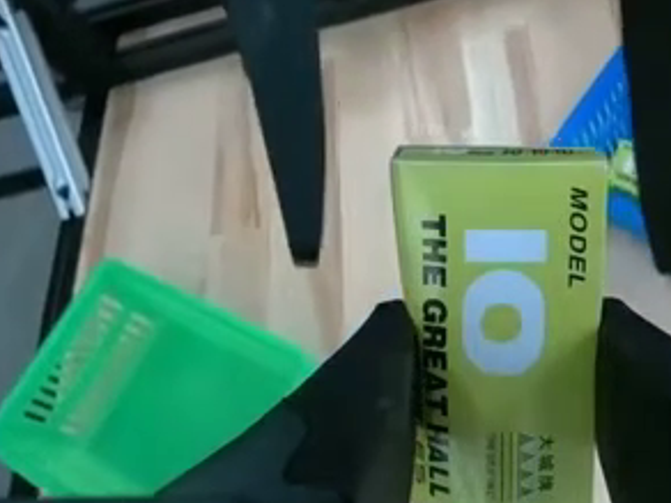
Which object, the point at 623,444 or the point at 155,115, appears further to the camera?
the point at 155,115

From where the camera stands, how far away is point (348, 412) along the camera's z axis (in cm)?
7.4

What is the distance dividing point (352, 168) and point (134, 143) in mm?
178

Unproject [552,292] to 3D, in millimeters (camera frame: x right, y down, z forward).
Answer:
(28, 5, 95)

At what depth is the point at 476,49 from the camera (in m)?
0.478

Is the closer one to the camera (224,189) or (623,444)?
(623,444)

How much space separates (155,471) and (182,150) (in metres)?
0.218

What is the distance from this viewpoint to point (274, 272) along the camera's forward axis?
462 mm

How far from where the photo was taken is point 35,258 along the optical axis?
1.795 m

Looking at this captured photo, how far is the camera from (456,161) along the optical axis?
0.093 m

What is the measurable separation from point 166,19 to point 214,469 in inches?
22.62

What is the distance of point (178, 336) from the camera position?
463 mm

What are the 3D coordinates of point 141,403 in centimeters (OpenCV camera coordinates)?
(-10.9, 8.7, 45.4)

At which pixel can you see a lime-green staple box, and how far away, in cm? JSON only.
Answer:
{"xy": [497, 359], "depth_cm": 9.7}

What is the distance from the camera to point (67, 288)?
520 mm

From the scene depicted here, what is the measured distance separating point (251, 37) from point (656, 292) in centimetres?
32.4

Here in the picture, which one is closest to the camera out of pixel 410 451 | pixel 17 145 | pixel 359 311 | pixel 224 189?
pixel 410 451

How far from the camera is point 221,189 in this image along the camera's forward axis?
507 millimetres
